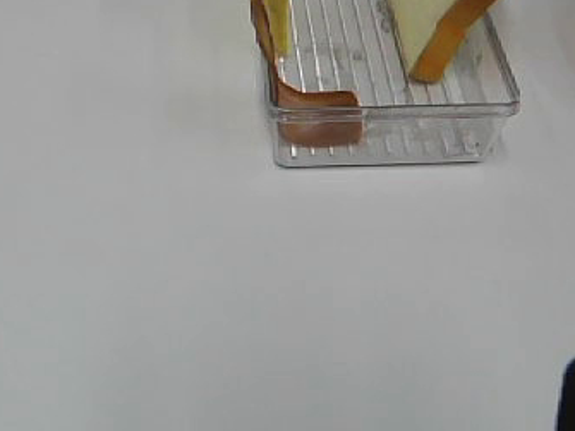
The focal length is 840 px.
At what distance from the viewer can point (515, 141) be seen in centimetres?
51.0

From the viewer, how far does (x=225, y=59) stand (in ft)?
1.765

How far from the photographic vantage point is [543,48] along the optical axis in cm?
56.5

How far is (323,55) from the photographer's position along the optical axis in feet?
1.793

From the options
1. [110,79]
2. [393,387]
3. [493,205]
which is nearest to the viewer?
[393,387]

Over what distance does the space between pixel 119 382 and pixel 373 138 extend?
0.196 m

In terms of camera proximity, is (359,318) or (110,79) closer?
(359,318)

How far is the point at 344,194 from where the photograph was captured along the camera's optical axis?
1.551 ft

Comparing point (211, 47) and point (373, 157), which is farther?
point (211, 47)

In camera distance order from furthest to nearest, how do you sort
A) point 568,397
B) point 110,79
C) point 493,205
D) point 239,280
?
point 110,79 → point 493,205 → point 239,280 → point 568,397

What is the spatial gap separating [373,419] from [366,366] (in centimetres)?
2.7

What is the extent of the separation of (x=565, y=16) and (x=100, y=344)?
0.386 meters

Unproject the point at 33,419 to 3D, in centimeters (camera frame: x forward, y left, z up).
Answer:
(37.4, 11.4, -9.1)

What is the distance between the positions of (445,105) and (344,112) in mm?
53

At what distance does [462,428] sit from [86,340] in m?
0.178

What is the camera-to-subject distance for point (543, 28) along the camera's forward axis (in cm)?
57.8

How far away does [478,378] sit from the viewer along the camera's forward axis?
1.333ft

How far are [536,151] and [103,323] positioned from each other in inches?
10.53

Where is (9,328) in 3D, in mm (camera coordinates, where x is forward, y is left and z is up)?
(402, 134, -55)

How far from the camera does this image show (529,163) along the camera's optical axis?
49.8 centimetres

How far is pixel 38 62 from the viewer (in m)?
0.524

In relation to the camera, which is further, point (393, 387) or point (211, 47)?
point (211, 47)

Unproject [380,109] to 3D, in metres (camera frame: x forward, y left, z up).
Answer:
(0.457, -0.049, 0.057)
